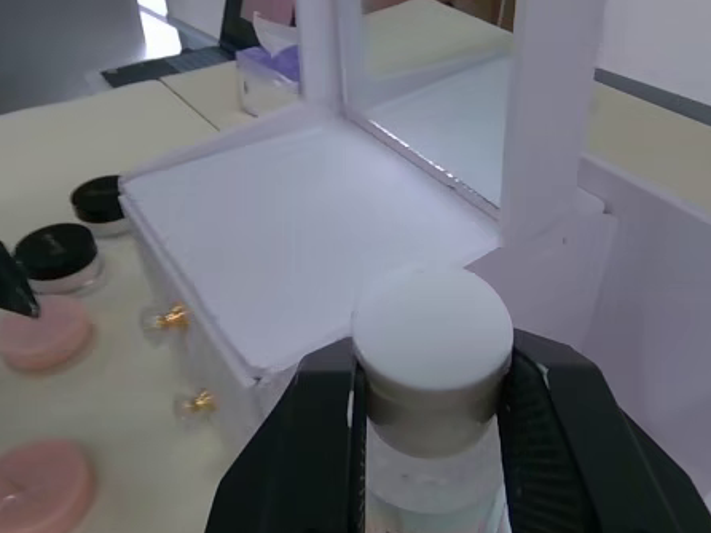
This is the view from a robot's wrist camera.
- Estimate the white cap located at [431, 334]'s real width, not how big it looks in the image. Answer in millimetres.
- About 20mm, judging by the image.
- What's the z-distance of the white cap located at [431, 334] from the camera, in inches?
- Estimated at 3.5in.
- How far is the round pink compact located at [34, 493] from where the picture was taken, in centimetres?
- Depth: 29.9cm.
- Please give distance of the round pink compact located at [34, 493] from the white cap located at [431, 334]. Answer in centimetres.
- ~28.6cm
